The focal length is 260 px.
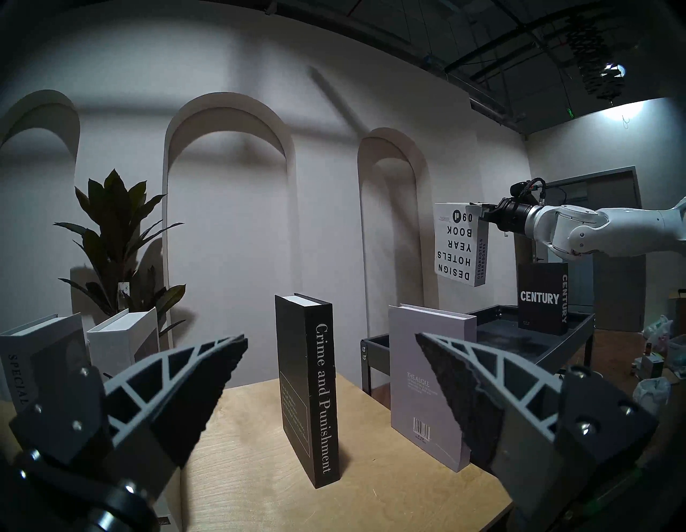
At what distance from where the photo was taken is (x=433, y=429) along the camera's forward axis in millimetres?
382

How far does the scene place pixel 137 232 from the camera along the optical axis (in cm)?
123.5

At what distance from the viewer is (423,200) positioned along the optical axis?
2390mm

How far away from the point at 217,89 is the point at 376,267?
1.729m

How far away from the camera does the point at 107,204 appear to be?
3.142 ft

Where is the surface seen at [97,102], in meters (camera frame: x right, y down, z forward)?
(-1.350, -0.916, 1.136)

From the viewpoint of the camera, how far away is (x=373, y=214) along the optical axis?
223.1 cm

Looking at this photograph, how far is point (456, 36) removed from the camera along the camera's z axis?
370.1cm

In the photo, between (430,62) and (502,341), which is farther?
(430,62)

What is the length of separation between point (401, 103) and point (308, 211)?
1394 millimetres

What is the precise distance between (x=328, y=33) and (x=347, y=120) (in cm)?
79.2

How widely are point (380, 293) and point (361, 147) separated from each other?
1.264 m

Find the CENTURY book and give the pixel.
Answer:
(543, 303)

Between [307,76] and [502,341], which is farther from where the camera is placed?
[307,76]

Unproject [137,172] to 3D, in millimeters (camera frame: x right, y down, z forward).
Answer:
(-1072, -498, 1265)

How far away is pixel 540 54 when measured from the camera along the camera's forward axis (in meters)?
3.622

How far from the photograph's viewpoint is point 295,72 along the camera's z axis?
172.4 cm

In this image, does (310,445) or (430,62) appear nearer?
(310,445)
